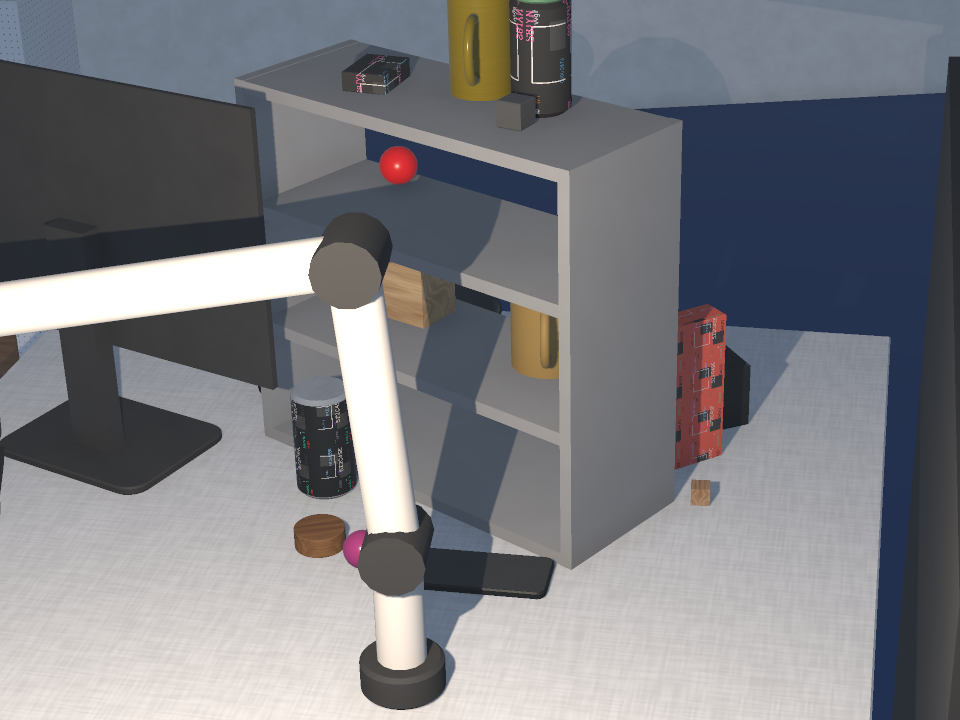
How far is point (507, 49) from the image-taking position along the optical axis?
6.309ft

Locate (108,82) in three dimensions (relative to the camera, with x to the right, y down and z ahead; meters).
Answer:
(-0.386, -0.289, 1.973)

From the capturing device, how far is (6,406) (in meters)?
2.298

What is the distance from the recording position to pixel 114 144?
2.002m

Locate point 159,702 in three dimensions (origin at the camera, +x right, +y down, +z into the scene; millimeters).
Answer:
(-296, 317, 1754)

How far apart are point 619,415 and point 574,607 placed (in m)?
0.201

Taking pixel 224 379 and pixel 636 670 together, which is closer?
pixel 636 670

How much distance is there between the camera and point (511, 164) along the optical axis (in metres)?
1.793

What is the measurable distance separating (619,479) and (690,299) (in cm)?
231.6

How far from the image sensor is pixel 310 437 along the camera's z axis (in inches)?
80.39

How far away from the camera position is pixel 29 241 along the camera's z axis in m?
2.136

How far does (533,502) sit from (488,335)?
193mm

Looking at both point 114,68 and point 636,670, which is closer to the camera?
point 636,670

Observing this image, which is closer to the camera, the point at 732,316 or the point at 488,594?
the point at 488,594

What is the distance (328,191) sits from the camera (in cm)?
210.3

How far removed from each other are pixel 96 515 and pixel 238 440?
21.2cm

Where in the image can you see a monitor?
[121,207]

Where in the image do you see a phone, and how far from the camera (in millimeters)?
[488,573], 1921 millimeters

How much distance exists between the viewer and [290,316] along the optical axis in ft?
7.030
